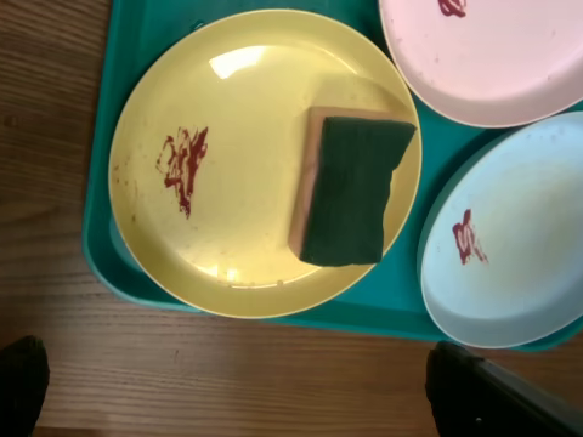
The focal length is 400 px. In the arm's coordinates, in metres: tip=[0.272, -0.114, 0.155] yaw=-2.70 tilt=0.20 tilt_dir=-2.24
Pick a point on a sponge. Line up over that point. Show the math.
Sponge: pixel (360, 140)
Spot straight below the gripper: (190, 181)
Error right in the image ≈ 0.091 m
Error up in the image ≈ 0.030 m
Image right, in the arm's axes = (cos(yaw), sin(yaw)) = (cos(-2.70), sin(-2.70)) = (-0.904, -0.427)
Image up, in the arm's axes = (-sin(yaw), cos(yaw)) = (0.427, -0.904)
Move = error right * image right + error up * image up = 0.091 * (-0.904, -0.427) + 0.030 * (0.427, -0.904) = (-0.069, -0.066) m
Target = tip + move = (0.272, -0.114) + (-0.069, -0.066) = (0.203, -0.180) m
Distance to move = sqrt((-0.069)^2 + (-0.066)^2) = 0.095 m
Already lined up (within 0.02 m)? 0.095 >= 0.02, so no
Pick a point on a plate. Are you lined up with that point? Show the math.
Plate: pixel (270, 62)
Spot straight below the gripper: (190, 181)
Error right in the image ≈ 0.047 m
Error up in the image ≈ 0.069 m
Image right, in the arm's axes = (cos(yaw), sin(yaw)) = (cos(-2.70), sin(-2.70)) = (-0.904, -0.427)
Image up, in the arm's axes = (-sin(yaw), cos(yaw)) = (0.427, -0.904)
Move = error right * image right + error up * image up = 0.047 * (-0.904, -0.427) + 0.069 * (0.427, -0.904) = (-0.013, -0.082) m
Target = tip + move = (0.272, -0.114) + (-0.013, -0.082) = (0.259, -0.196) m
Distance to move = sqrt((-0.013)^2 + (-0.082)^2) = 0.083 m
Lined up (within 0.02 m)? 0.083 >= 0.02, so no
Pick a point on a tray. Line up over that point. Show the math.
Tray: pixel (378, 308)
Spot straight below the gripper: (190, 181)
Error right in the image ≈ 0.143 m
Error up in the image ≈ -0.107 m
Image right, in the arm's axes = (cos(yaw), sin(yaw)) = (cos(-2.70), sin(-2.70)) = (-0.904, -0.427)
Image up, in the arm's axes = (-sin(yaw), cos(yaw)) = (0.427, -0.904)
Move = error right * image right + error up * image up = 0.143 * (-0.904, -0.427) + (-0.107) * (0.427, -0.904) = (-0.175, 0.036) m
Target = tip + move = (0.272, -0.114) + (-0.175, 0.036) = (0.097, -0.078) m
Distance to move = sqrt((-0.175)^2 + 0.036^2) = 0.179 m
Already lined up (within 0.02 m)? 0.179 >= 0.02, so no
